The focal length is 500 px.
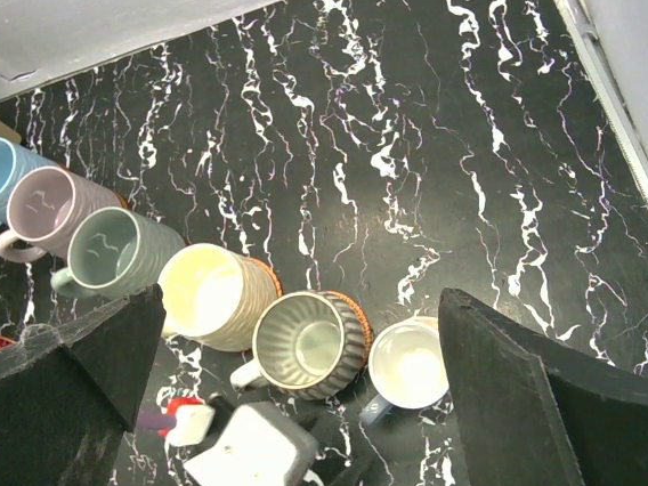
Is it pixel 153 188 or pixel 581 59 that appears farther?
pixel 153 188

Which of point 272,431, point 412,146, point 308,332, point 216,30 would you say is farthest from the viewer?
point 216,30

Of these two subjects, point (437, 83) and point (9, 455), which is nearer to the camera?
point (9, 455)

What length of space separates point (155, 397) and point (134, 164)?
1.001 feet

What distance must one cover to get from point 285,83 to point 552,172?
1.111 feet

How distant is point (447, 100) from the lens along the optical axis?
56.6 cm

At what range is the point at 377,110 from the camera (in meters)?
0.587

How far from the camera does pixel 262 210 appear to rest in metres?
0.585

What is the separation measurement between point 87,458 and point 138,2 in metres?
0.715

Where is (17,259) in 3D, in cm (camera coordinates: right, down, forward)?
(-37.1, 2.0, 59.3)

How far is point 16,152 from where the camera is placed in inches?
23.13

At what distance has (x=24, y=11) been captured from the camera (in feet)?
2.185

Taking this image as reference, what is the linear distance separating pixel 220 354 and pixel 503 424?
0.477 m

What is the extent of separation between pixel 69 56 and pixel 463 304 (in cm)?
79.8

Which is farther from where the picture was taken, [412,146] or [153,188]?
[153,188]

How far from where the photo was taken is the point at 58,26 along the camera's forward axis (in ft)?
2.272

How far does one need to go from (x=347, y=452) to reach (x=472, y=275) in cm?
21.3

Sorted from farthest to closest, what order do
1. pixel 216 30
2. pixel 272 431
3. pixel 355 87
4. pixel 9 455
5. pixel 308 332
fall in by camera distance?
pixel 216 30 > pixel 355 87 > pixel 308 332 > pixel 272 431 > pixel 9 455

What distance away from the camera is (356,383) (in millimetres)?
496

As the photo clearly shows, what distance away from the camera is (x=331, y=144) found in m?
0.589

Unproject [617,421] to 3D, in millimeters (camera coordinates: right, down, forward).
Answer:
(36, 22, 61)

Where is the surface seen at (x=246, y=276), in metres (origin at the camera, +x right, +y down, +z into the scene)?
(-0.074, 0.032, 0.475)

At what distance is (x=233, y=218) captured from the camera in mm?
593
